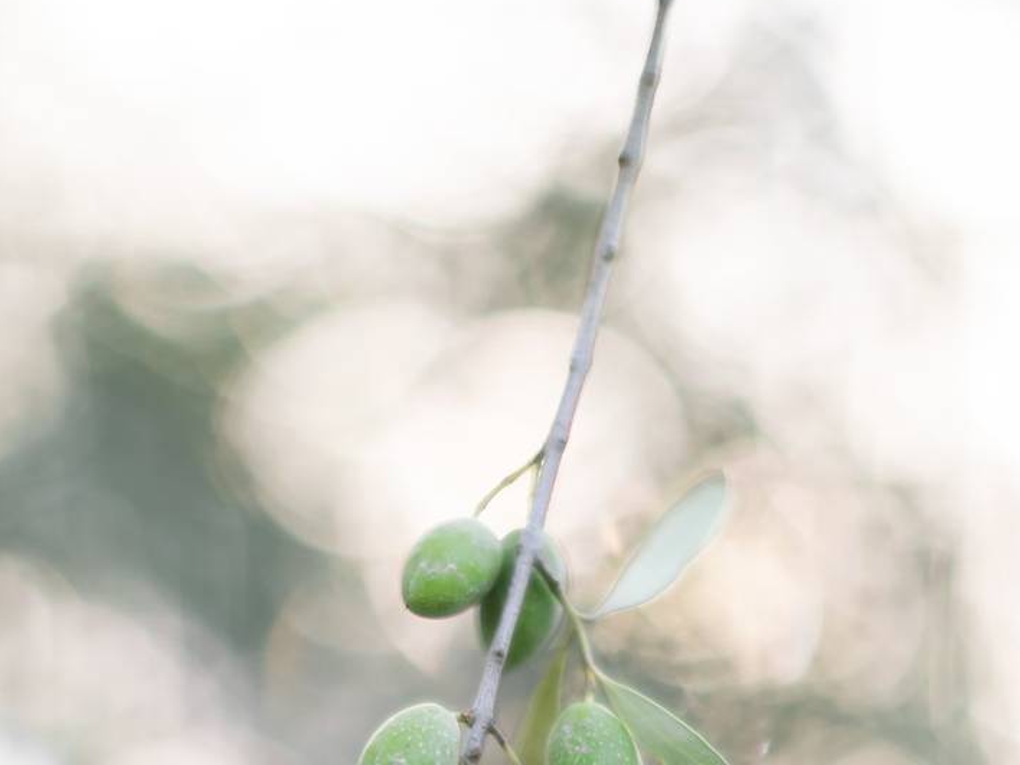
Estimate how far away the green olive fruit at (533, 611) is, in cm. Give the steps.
Opposite edges: (550, 539), (505, 666)
Actual span: about 2.3 cm
Apparent span = sqrt((550 - 505)^2 + (666 - 539)^2) = 135 px
Focal length: about 3980 px
Depth = focal length * actual span / apparent span = 3980 * 2.3 / 135 = 67.8 cm
